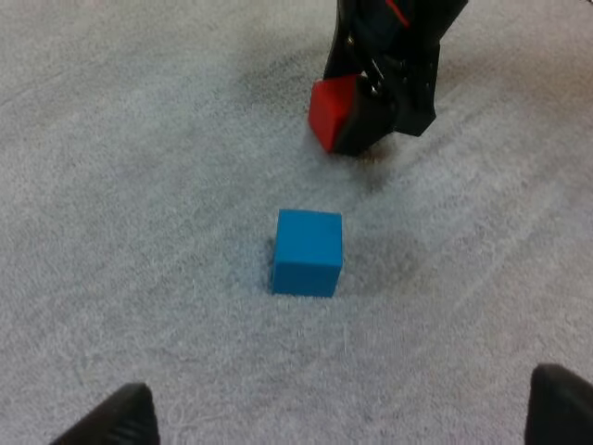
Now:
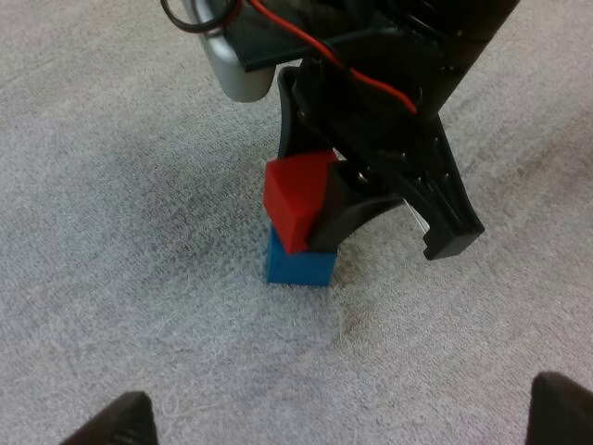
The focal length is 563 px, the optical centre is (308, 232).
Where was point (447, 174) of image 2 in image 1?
moved
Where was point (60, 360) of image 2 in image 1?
[67, 369]
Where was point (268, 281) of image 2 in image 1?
[273, 292]
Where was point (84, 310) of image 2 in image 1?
[91, 319]
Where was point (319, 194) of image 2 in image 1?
moved
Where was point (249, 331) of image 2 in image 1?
[254, 341]
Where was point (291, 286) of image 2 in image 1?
[296, 297]
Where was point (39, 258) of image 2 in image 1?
[47, 268]
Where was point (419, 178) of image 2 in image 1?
moved
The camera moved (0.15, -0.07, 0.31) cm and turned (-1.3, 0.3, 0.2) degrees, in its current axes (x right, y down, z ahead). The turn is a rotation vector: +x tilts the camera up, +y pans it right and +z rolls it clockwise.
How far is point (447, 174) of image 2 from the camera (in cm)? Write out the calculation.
In image 1: it moved, so can't triangulate
Depth by eye ≈ 22.9 cm
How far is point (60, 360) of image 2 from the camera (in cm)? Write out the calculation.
In image 1: (67, 369)
Lens distortion: small
With the camera's turn undone = (67, 369) rotated by (1.3, -0.3, -0.2) degrees = (65, 357)
Shift in x = 65 - 60 = 5 px, too small to triangulate
Depth by eye ≈ 30.0 cm
